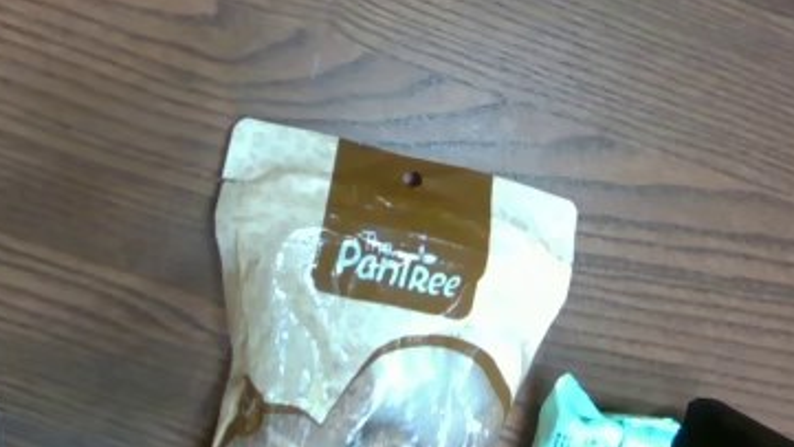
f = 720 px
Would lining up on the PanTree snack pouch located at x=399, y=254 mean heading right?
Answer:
yes
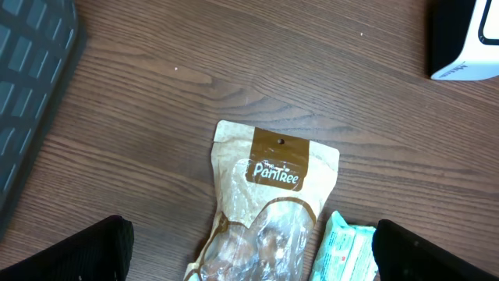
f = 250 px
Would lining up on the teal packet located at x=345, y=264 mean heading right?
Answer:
yes
